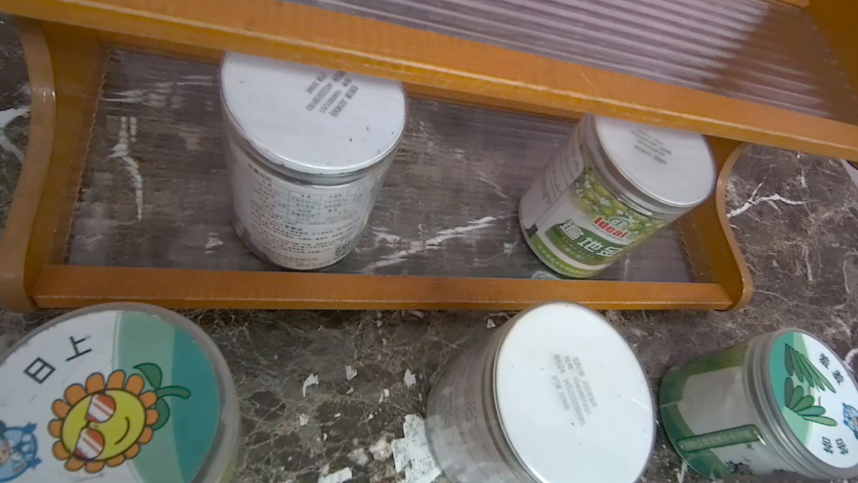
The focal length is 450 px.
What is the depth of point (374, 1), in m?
0.181
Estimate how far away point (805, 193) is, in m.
0.518
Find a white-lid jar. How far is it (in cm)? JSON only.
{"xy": [628, 174], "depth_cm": 25.0}
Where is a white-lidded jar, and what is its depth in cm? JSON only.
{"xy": [314, 127], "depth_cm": 19.5}
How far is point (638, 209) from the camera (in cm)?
26.2
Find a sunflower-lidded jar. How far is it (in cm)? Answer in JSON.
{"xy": [99, 420], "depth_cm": 15.7}
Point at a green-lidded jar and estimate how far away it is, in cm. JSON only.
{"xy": [762, 406], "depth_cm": 26.6}
